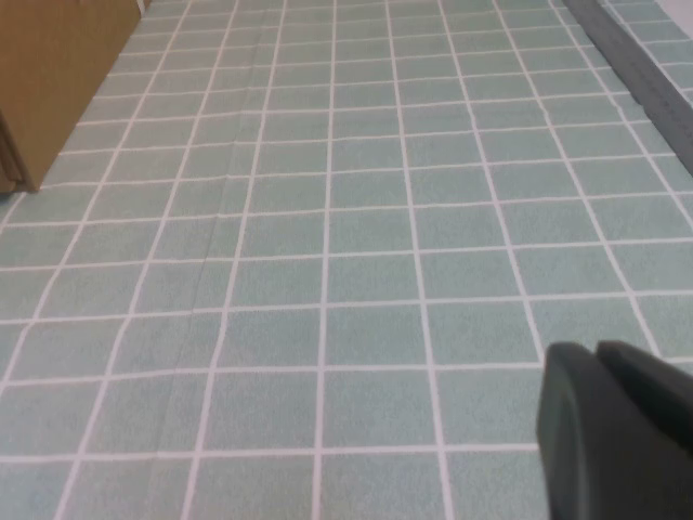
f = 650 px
### Compute the depth of the point at (227, 280) in camera coordinates. Tell me briefly.
13.5 inches or so.

### ok so the point at (525, 204) and the point at (338, 407), which one is further away from the camera in this shot
Answer in a sentence.
The point at (525, 204) is further.

### Estimate how far from the lens the point at (49, 270) is. Tell me briefly.
14.1 inches, roughly.

### Find the distance between the point at (94, 259) and the camera. Answer in a sentence.
The depth is 14.3 inches.

